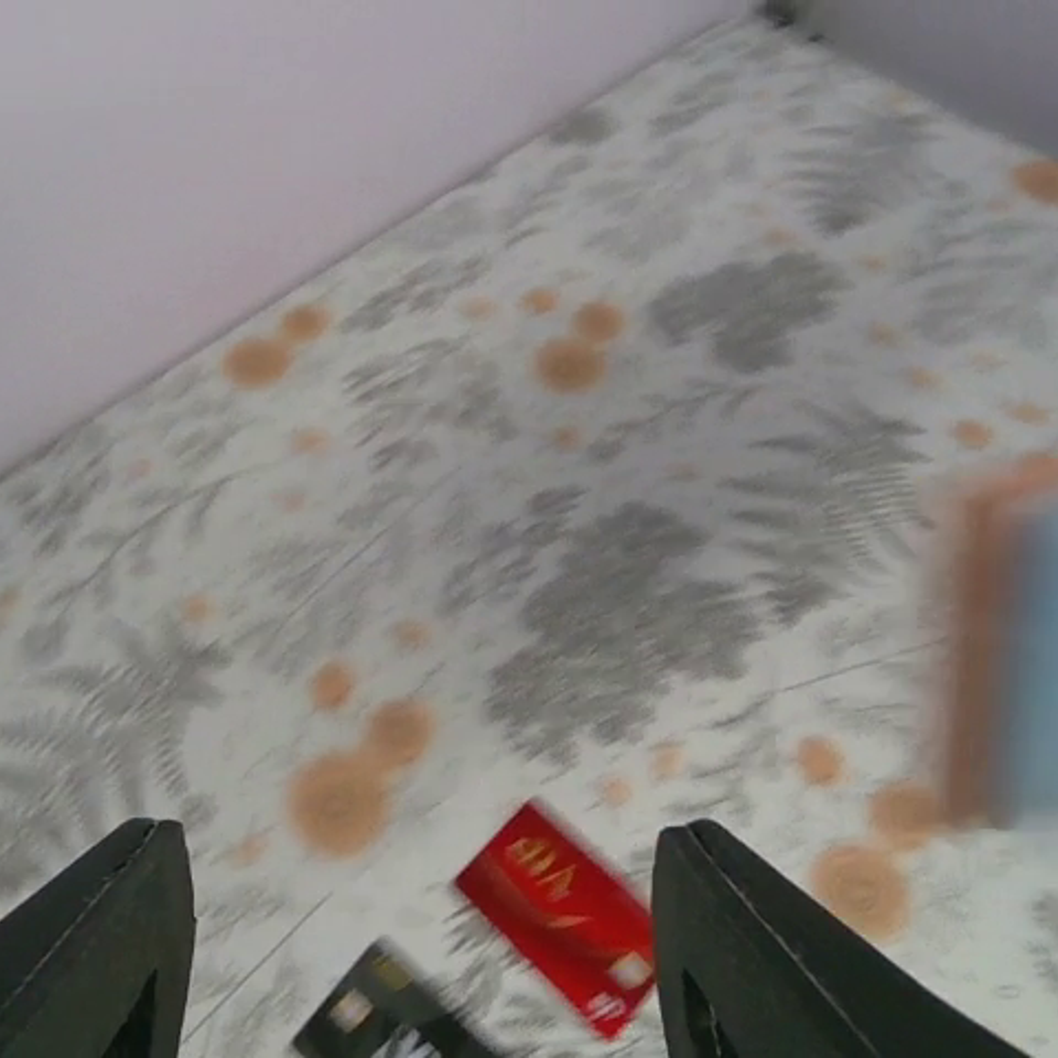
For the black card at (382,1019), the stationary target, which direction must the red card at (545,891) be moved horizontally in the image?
left
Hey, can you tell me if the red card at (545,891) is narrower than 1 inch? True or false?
false
